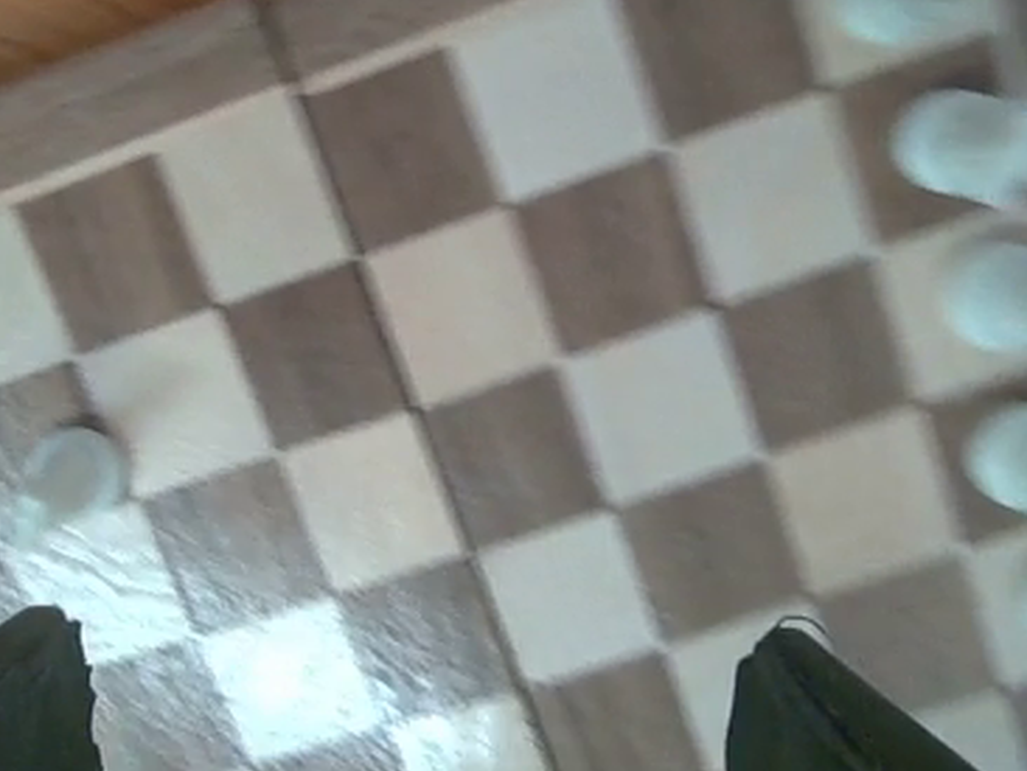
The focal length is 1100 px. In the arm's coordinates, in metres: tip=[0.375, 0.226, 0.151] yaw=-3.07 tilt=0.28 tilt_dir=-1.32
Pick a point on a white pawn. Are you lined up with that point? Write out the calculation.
White pawn: pixel (980, 147)
Spot straight below the gripper: (457, 370)
Gap right in the image ≈ 0.084 m
Gap up in the image ≈ 0.043 m
Image right, in the arm's axes = (cos(yaw), sin(yaw)) = (cos(-3.07), sin(-3.07)) = (-0.997, -0.072)
Image up, in the arm's axes = (-sin(yaw), cos(yaw)) = (0.072, -0.997)
Move = gap right × image right + gap up × image up = 0.084 × (-0.997, -0.072) + 0.043 × (0.072, -0.997) = (-0.081, -0.049) m
Target = tip + move = (0.375, 0.226) + (-0.081, -0.049) = (0.294, 0.177) m
Length of the move = √((-0.081)² + (-0.049)²) = 0.095 m
Lined up (within 0.02 m)? 0.095 ≥ 0.02, so no
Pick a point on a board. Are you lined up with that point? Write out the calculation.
Board: pixel (481, 267)
Spot straight below the gripper: (457, 370)
Gap right in the image ≈ 0.004 m
Gap up in the image ≈ 0.020 m
Image right, in the arm's axes = (cos(yaw), sin(yaw)) = (cos(-3.07), sin(-3.07)) = (-0.997, -0.072)
Image up, in the arm's axes = (-sin(yaw), cos(yaw)) = (0.072, -0.997)
Move = gap right × image right + gap up × image up = 0.004 × (-0.997, -0.072) + 0.020 × (0.072, -0.997) = (-0.003, -0.020) m
Target = tip + move = (0.375, 0.226) + (-0.003, -0.020) = (0.372, 0.206) m
Length of the move = √((-0.003)² + (-0.020)²) = 0.02022 m
Lined up (within 0.02 m)? 0.02022 ≥ 0.02, so no
